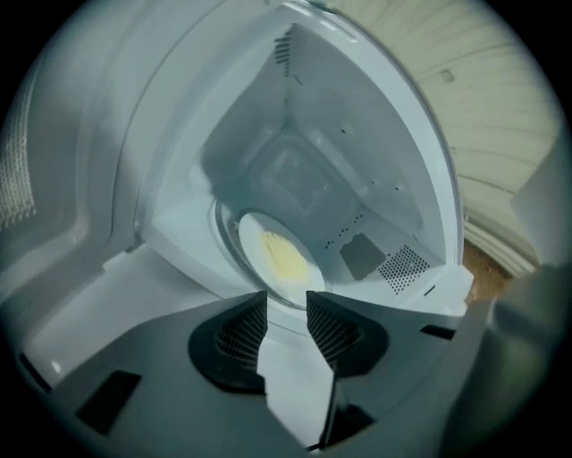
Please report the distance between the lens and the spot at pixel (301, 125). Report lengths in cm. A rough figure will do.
approximately 22 centimetres
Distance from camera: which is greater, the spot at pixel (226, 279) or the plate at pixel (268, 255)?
the plate at pixel (268, 255)
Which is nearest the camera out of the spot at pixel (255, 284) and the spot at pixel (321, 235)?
the spot at pixel (255, 284)
